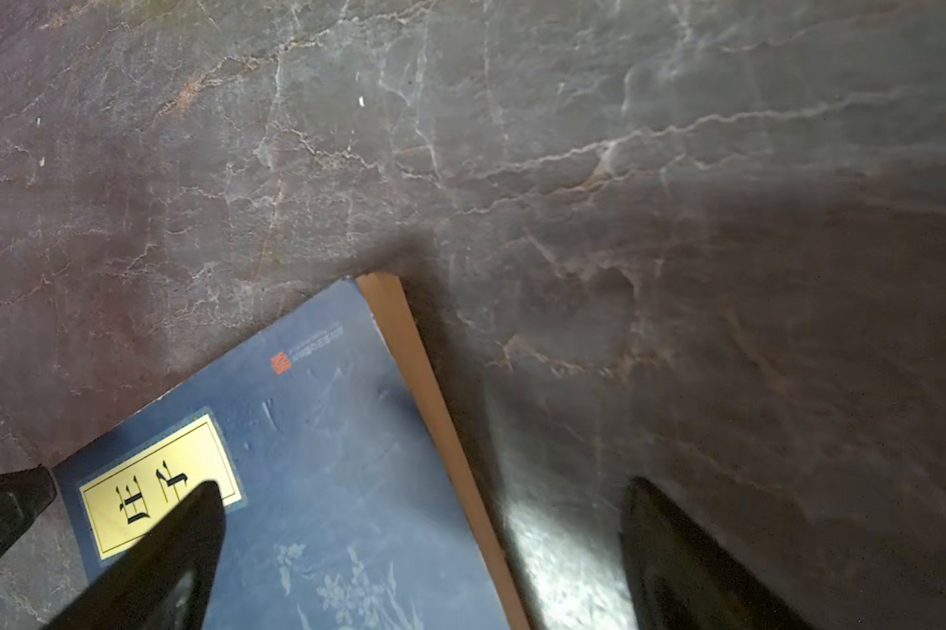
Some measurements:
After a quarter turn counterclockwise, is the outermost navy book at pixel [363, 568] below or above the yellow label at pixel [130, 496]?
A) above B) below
A
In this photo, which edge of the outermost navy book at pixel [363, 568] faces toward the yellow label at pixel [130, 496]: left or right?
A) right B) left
B
